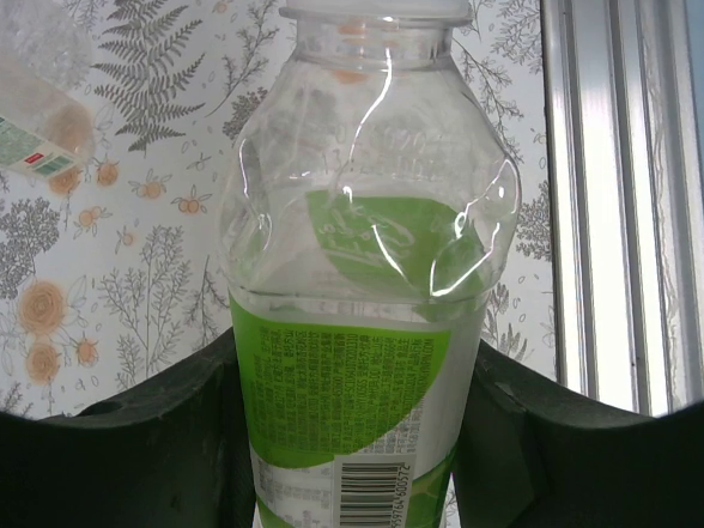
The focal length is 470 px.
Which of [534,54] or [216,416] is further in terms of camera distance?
[534,54]

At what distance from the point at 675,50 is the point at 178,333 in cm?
39.6

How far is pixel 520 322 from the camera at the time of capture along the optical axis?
0.30 metres

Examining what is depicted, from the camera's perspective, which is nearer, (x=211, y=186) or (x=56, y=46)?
(x=211, y=186)

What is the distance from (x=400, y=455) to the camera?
96 millimetres

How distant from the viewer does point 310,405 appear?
89mm

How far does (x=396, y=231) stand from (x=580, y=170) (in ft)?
0.92

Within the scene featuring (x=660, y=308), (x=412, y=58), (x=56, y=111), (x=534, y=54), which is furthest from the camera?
(x=56, y=111)

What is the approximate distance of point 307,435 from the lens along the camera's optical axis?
0.305 feet

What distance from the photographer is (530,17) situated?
13.00 inches

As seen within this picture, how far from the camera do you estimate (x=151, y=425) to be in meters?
0.06

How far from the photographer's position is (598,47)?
12.61 inches

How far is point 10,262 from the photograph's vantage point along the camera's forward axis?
37.3 cm

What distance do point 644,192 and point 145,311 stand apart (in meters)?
0.36

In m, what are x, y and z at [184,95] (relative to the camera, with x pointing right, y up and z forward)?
(-0.132, 0.133, 0.367)

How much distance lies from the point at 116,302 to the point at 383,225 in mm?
332

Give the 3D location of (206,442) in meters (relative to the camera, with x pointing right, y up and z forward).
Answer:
(-0.026, -0.032, 0.085)

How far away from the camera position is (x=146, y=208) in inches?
14.14

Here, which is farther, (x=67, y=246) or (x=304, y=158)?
(x=67, y=246)

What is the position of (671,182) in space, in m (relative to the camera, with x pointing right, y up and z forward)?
(0.207, 0.053, 0.302)

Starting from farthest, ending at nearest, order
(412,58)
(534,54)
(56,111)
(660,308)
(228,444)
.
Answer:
(56,111), (534,54), (660,308), (228,444), (412,58)

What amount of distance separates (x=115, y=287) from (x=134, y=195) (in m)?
0.07

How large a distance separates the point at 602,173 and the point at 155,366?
1.116 ft
